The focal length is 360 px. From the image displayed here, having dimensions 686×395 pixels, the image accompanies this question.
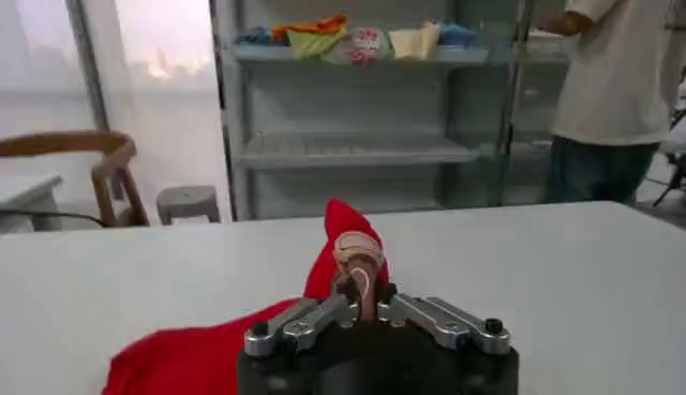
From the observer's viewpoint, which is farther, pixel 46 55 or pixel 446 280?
pixel 46 55

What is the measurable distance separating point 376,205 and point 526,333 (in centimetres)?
138.3

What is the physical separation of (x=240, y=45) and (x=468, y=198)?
106.7 cm

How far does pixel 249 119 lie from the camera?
1.54m

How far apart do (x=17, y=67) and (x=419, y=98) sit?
5.880ft

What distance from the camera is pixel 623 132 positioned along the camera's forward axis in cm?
99.3

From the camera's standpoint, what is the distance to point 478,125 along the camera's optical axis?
1.40 m

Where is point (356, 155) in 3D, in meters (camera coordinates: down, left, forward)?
(-0.169, -0.044, 1.284)

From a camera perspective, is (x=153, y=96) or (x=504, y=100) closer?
(x=504, y=100)

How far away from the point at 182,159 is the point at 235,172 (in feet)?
2.47

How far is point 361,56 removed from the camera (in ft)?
3.79

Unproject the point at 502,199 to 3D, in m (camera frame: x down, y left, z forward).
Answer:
(-0.010, -0.590, 1.318)

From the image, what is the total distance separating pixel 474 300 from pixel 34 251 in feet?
1.95

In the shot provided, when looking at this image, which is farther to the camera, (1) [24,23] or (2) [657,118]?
(1) [24,23]

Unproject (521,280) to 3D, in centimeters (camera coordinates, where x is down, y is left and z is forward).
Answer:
(9.7, -21.9, 43.5)

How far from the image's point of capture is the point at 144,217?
1502 millimetres

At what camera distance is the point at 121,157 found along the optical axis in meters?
1.32

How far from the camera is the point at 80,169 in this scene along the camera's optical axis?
1676 mm

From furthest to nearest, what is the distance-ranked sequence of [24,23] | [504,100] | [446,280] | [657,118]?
[24,23]
[504,100]
[657,118]
[446,280]

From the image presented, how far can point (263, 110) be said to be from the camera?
1.53 m

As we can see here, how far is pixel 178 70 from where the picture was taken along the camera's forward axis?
1.63 metres

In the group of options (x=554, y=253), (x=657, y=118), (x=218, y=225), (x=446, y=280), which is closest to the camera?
(x=446, y=280)

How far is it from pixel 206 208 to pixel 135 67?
0.75 meters
